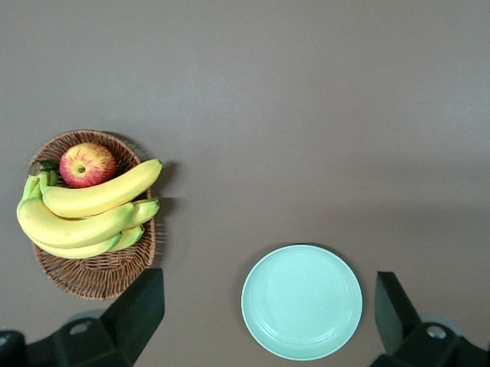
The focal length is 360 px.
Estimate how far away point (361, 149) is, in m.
0.592
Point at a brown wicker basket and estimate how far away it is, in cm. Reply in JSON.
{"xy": [99, 277], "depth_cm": 60.7}
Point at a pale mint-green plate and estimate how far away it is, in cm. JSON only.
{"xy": [302, 296], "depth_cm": 61.0}
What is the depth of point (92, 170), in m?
0.534
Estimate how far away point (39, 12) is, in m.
0.585
